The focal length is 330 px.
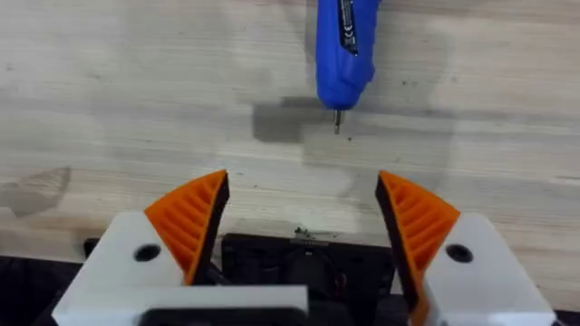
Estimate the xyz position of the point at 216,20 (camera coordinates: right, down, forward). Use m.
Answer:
(-0.067, -0.120, 0.288)

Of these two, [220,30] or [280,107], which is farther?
[280,107]

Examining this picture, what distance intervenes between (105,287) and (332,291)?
0.29 meters

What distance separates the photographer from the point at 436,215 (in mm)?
137

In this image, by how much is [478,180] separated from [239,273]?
0.28m

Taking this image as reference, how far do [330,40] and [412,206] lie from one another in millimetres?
154

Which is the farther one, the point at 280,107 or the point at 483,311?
the point at 280,107

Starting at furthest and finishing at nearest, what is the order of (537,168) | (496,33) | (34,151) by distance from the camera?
(34,151) → (537,168) → (496,33)

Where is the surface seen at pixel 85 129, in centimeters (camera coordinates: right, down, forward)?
(-21.3, -3.0, 34.0)

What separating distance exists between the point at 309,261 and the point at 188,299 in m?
0.28

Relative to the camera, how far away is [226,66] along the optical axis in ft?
1.00

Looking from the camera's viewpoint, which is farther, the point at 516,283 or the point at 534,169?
the point at 534,169

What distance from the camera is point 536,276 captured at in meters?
0.38

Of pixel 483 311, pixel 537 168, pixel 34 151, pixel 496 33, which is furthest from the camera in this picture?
pixel 34 151

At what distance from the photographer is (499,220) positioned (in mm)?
354

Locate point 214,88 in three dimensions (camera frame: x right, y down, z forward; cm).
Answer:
(-7.5, -6.6, 31.3)

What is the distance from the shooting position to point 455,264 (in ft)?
0.36

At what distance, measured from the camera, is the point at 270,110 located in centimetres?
31.9

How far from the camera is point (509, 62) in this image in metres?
0.29

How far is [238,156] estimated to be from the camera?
34.2cm

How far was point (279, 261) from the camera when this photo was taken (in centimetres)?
37.8

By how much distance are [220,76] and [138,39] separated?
79 mm

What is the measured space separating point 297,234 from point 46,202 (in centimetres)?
29.4
